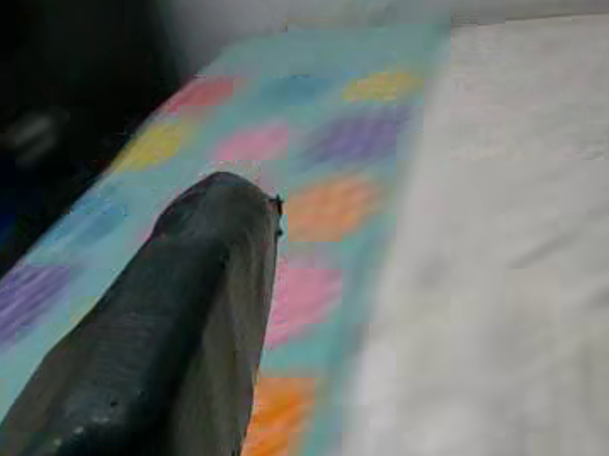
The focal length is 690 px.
1. How far into the scene is the point at (x=174, y=286), counting from the camera? [mm] Leave out the unit.
71
2. How much larger is the depth of the point at (x=170, y=153) than that of the point at (x=269, y=239)? [mm] Leave out the unit.
913
3. For the log: distance between the point at (x=570, y=385) and the point at (x=269, y=239)? [mm] Leave out the unit.
491
4. How far does the camera sit from the point at (x=477, y=262)? [mm] Leave out the unit.
676
5. Who is nearer to the camera, the point at (x=570, y=385) or the point at (x=553, y=177)?
point at (x=570, y=385)
6. how far between the point at (x=553, y=177) and the point at (x=170, y=153)
[mm] Leave out the unit.
535
7. For this image, determine the depth of the point at (x=439, y=53). [mm] Leave out the unit.
1119
